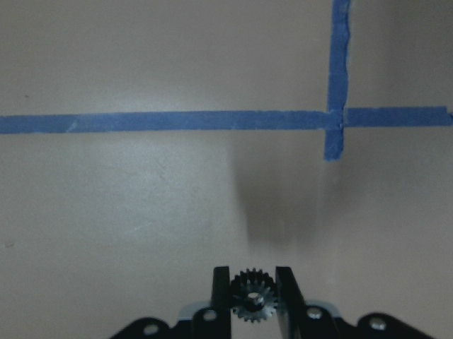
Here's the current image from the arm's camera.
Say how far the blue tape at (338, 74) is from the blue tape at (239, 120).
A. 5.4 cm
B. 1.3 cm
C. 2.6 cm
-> A
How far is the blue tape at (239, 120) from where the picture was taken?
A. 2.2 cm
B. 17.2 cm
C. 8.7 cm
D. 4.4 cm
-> B
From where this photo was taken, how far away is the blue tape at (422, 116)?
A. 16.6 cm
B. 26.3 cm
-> A
